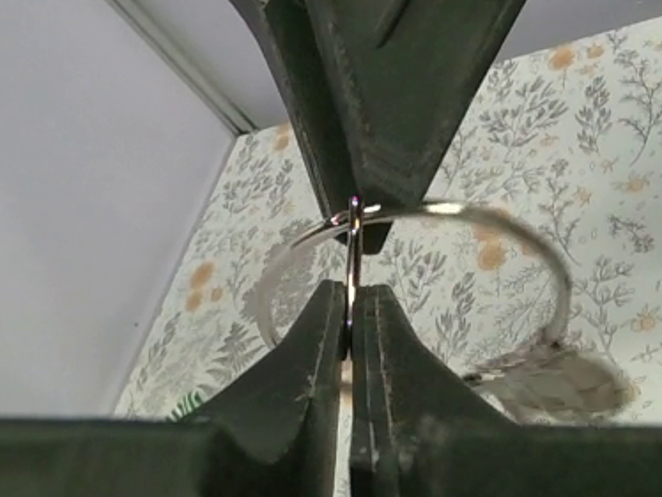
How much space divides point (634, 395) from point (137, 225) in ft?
2.195

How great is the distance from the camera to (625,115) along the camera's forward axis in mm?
647

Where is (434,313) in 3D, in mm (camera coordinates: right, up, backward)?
(97, -61, -645)

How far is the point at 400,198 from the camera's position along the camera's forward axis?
0.136 m

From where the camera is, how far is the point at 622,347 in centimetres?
52.0

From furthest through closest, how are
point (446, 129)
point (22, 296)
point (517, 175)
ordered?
point (22, 296), point (517, 175), point (446, 129)

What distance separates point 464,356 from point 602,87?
0.318 m

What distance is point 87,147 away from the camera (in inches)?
35.03

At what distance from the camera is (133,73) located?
0.959 m

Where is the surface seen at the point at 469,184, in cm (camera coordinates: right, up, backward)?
(14.6, 6.7, -71.6)

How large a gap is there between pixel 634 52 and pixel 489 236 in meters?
0.252

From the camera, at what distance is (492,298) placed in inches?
24.26

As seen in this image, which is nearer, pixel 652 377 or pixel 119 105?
pixel 652 377

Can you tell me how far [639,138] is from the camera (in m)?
0.622

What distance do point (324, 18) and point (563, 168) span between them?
0.565 metres

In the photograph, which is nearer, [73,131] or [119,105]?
[73,131]

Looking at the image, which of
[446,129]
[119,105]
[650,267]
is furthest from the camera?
[119,105]

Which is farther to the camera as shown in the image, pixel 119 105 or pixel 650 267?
pixel 119 105

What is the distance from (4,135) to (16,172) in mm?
45

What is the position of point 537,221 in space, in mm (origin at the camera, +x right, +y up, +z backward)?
(194, 25, -637)

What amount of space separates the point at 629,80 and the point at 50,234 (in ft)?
2.211

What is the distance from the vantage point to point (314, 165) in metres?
0.165

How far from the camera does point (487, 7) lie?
5.76 inches
